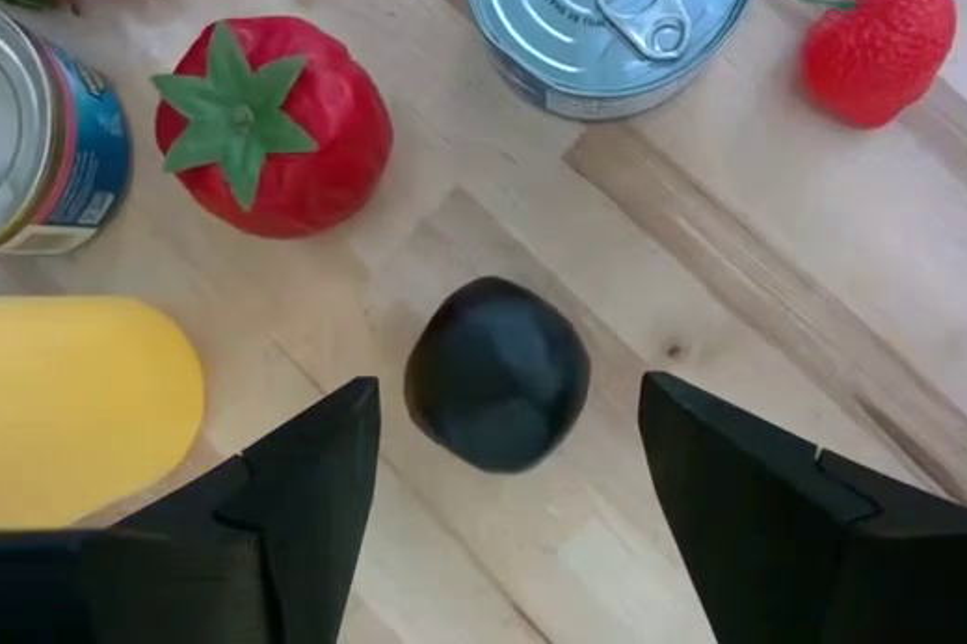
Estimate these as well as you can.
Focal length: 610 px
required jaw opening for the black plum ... 49 millimeters
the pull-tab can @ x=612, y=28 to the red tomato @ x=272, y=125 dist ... 100 millimeters
